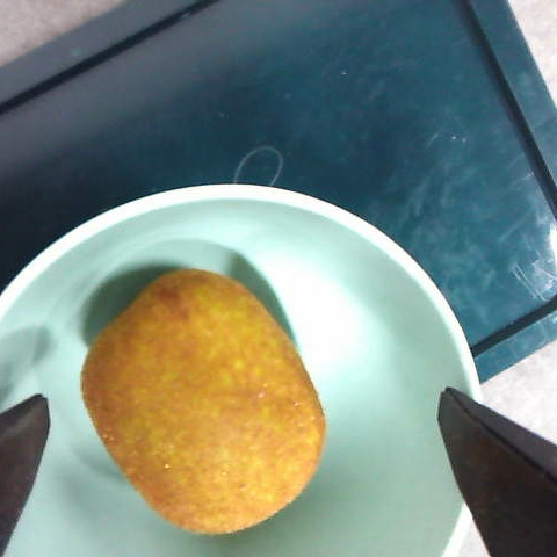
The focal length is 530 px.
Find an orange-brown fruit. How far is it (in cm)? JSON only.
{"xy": [200, 397], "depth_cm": 13.3}
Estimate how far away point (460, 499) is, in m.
0.13
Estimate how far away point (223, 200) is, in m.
0.12
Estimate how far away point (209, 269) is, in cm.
16.9
